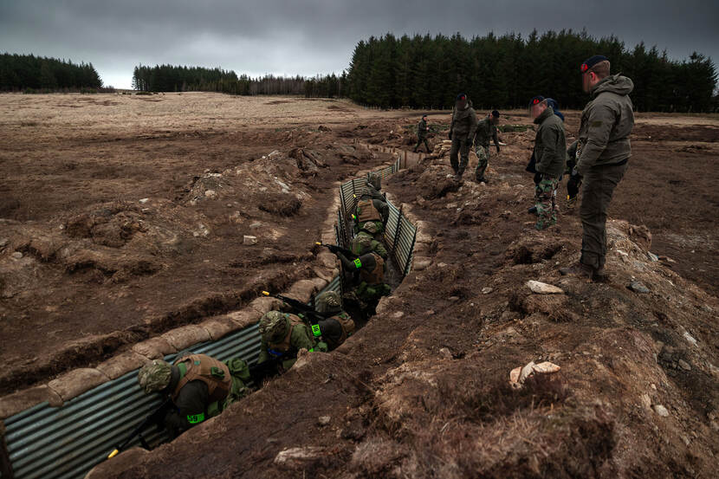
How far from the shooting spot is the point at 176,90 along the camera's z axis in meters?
78.9

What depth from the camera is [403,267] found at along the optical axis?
821 cm

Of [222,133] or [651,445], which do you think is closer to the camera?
[651,445]

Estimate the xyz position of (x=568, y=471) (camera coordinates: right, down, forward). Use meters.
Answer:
(1.07, 1.19, 1.81)

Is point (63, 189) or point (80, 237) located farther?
point (63, 189)

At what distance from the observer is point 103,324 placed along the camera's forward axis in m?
4.79

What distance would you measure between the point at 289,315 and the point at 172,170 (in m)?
11.1

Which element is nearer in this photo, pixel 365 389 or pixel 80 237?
pixel 365 389

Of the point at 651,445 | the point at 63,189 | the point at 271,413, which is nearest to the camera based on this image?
the point at 651,445

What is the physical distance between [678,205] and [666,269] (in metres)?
5.78

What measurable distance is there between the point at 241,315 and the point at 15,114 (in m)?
35.3

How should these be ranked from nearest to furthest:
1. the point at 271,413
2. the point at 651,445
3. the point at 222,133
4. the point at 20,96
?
the point at 651,445
the point at 271,413
the point at 222,133
the point at 20,96

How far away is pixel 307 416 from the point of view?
3072 mm

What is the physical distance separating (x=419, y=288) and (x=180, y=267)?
166 inches

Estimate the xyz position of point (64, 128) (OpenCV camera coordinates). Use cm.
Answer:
(-1904, -716, 2288)

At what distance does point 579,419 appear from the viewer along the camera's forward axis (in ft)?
6.64

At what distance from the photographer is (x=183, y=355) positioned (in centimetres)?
454

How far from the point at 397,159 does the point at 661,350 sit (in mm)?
15631

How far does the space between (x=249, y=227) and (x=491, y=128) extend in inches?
300

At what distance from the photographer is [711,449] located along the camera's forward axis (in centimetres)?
213

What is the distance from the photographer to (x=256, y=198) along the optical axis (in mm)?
9281

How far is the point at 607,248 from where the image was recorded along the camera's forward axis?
4.82m

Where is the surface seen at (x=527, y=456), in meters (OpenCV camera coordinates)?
(0.89, 1.14, 1.87)
